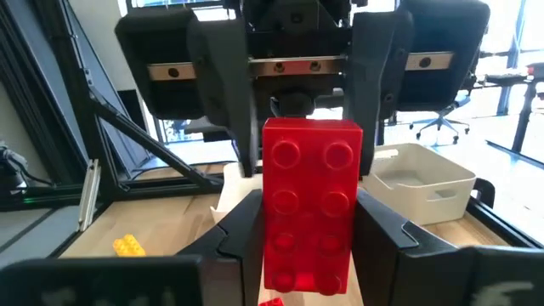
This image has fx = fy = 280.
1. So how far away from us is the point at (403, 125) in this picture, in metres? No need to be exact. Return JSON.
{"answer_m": 3.58}
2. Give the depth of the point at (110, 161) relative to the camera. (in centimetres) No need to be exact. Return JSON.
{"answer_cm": 61}
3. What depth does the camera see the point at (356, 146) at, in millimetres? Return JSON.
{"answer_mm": 87}
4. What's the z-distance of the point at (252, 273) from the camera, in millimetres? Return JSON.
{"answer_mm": 77}
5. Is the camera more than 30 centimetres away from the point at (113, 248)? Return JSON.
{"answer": true}
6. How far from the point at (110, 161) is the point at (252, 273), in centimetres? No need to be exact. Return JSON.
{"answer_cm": 64}
